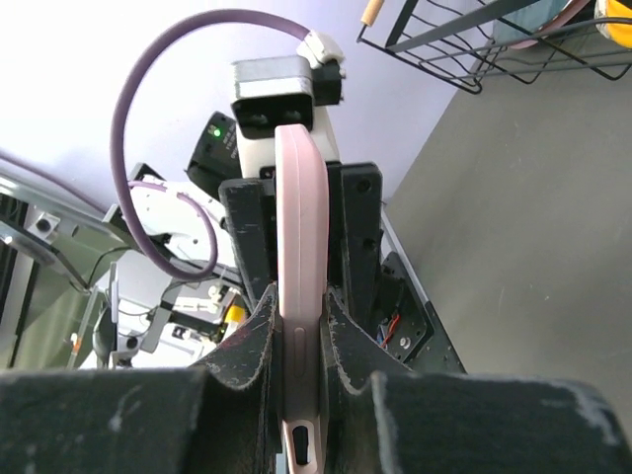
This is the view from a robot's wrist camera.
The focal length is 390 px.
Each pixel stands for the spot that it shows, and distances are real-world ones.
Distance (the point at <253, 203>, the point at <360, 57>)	56.3 cm
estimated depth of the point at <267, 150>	22.5 cm
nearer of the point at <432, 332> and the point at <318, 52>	the point at <318, 52>
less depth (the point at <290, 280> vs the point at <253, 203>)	the point at <290, 280>
